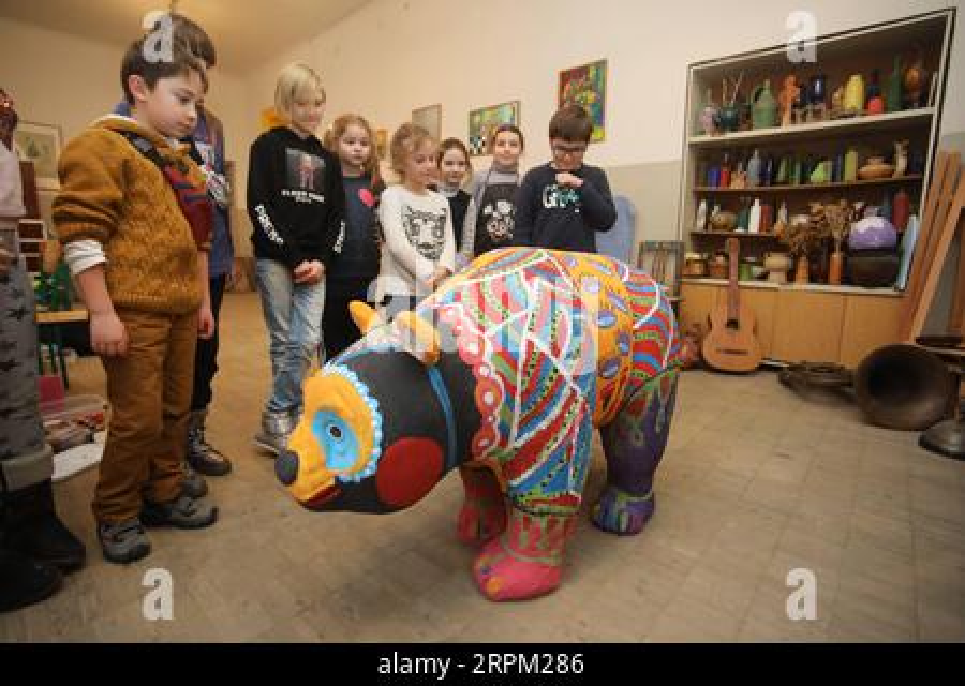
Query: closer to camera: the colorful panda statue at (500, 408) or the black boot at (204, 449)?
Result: colorful panda statue
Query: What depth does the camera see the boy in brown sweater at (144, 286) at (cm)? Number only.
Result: 143.5
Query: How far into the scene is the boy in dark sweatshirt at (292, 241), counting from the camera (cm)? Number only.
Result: 198.6
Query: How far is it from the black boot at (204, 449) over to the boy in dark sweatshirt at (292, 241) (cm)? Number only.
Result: 77.3
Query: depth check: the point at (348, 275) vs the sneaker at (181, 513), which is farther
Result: point at (348, 275)
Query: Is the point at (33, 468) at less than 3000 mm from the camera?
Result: yep
